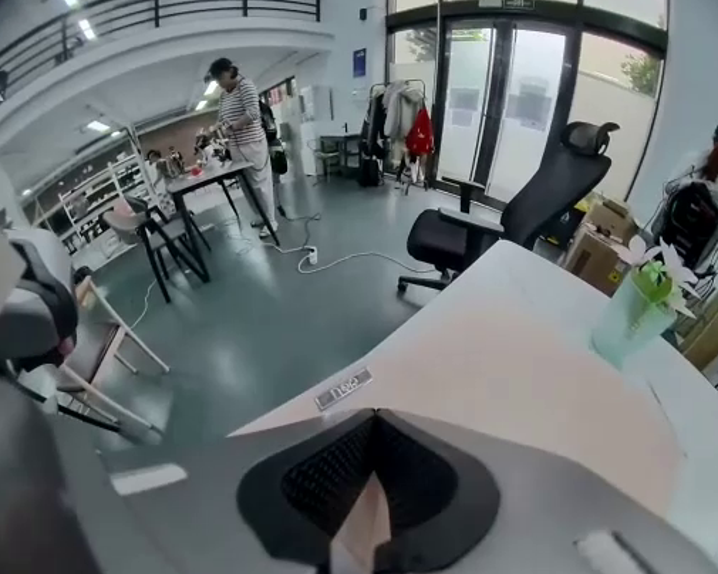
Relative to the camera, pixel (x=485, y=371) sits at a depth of 16.9 cm.
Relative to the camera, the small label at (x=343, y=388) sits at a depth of 17.0 cm.
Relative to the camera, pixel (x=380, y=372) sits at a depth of 18.0 cm.
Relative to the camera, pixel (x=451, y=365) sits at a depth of 17.8 cm.
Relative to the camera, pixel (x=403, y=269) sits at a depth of 153.9 cm.
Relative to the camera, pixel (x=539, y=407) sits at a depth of 13.4 cm.
